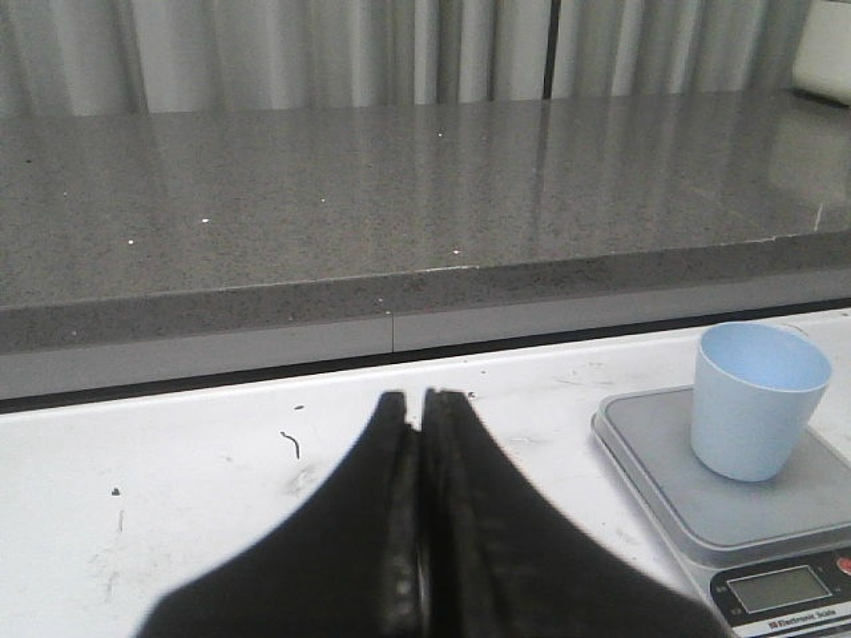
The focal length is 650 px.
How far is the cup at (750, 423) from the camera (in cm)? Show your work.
True size ≈ 10.0 cm
Endpoints: (739, 480), (771, 328)
Size in the image = √((771 - 739)² + (480 - 328)²) = 155 px
Distance from the camera = focal length · true size / size in the image = 650 · 10.0 / 155 = 41.9 cm
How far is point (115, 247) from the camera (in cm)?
60.1
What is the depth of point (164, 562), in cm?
41.2
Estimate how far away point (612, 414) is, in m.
0.482
